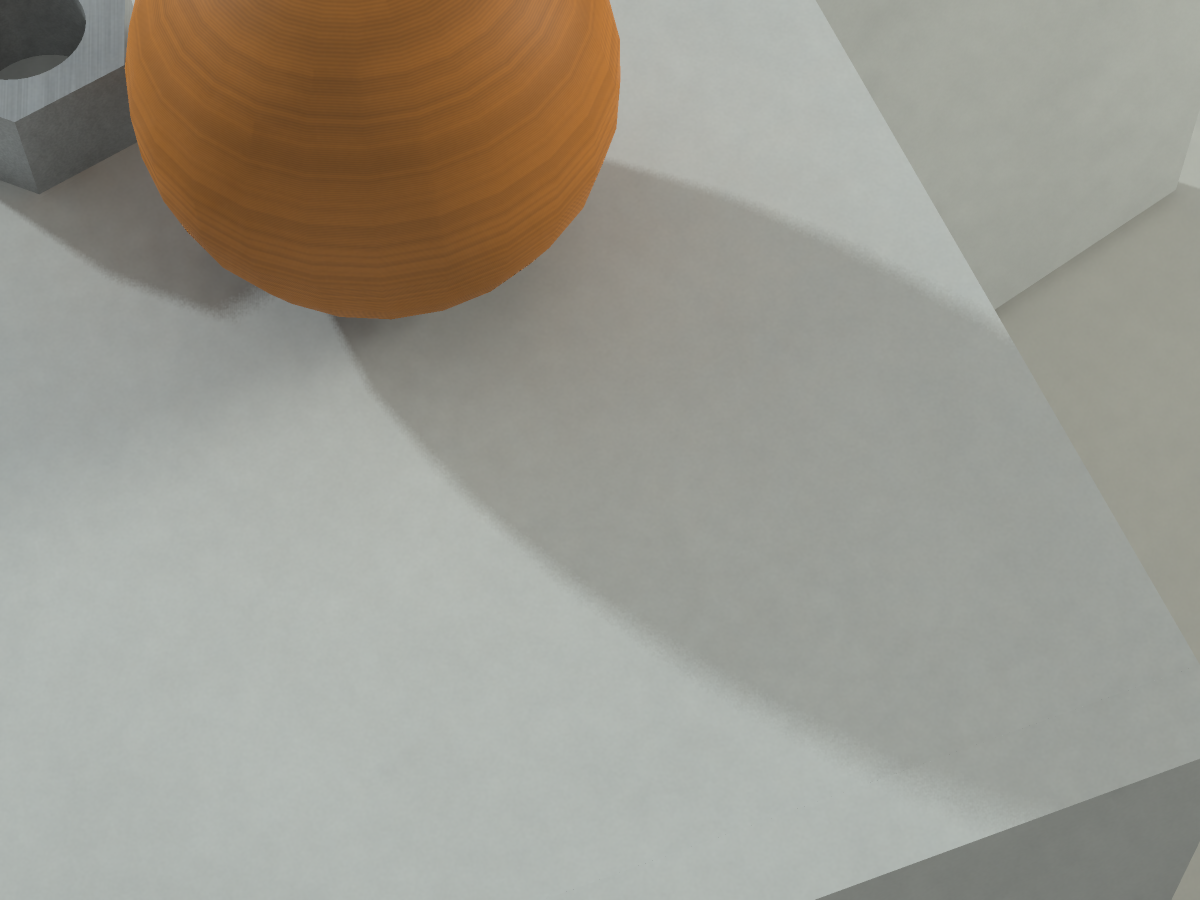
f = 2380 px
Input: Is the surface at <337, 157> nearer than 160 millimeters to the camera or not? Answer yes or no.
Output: no
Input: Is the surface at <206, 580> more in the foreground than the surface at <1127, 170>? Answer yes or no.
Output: yes
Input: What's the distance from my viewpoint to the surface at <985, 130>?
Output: 824 millimeters or so.
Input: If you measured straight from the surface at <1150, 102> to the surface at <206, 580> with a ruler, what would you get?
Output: Estimated: 592 millimeters.
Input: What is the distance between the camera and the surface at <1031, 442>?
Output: 402 millimeters or so.
